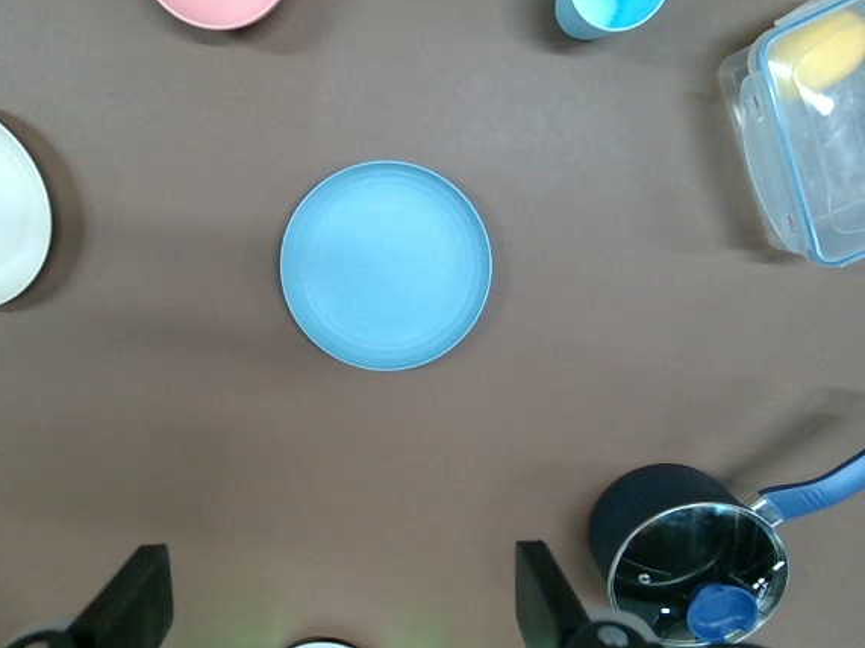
If I add a logo on one half, which half keeps it off the pastel pink plate at (214, 0), left or right?
Answer:
Right
To move the pastel pink plate at (214, 0) farther from the middle of the picture, which way would it have to go, left or right?
Answer:
Left
